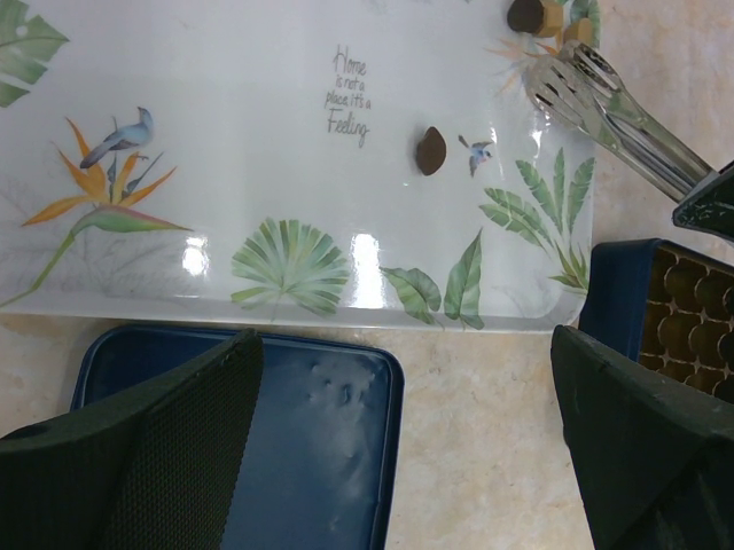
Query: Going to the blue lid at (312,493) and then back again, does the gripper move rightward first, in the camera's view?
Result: No
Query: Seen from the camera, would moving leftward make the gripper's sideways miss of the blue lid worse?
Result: No
